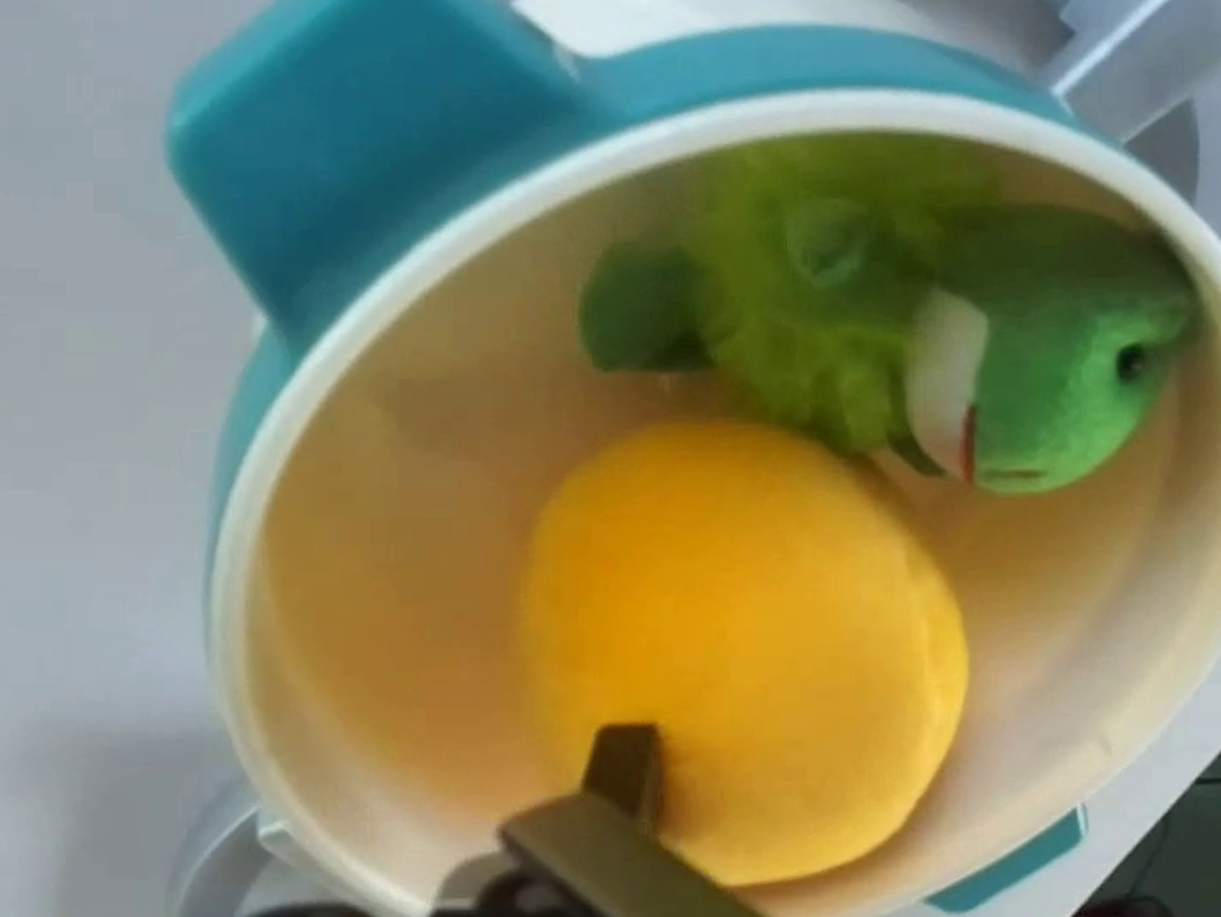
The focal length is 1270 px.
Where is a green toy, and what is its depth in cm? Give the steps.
Location: (938, 324)
Edges: (687, 224), (1160, 387)
Size in pixels = √((1160 − 687)² + (387 − 224)²) = 500 px
Physical size ≈ 5.7 cm
Distance = focal length × physical size / size in pixels = 1270 × 5.7 / 500 = 14.5 cm
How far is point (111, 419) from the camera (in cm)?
19.9
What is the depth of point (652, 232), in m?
0.148
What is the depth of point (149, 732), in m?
0.242
